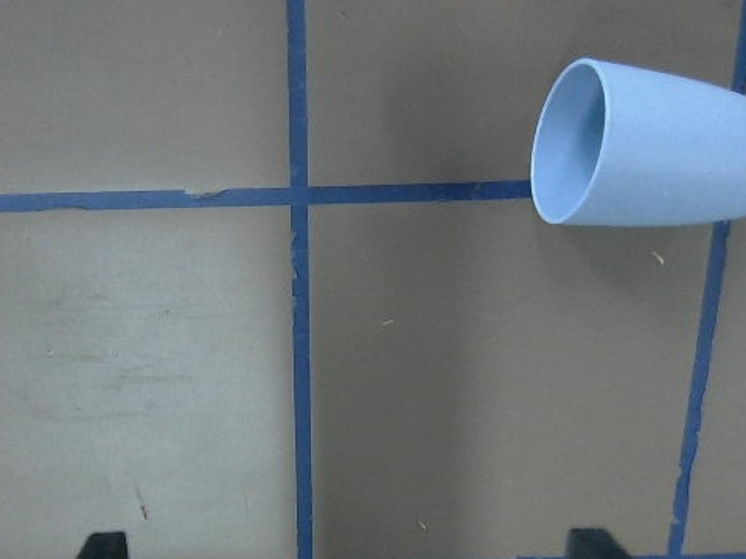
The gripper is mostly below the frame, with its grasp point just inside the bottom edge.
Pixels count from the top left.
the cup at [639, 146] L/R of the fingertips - Right
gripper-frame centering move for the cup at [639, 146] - Right 141 mm and up 102 mm
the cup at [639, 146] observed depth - 328 mm
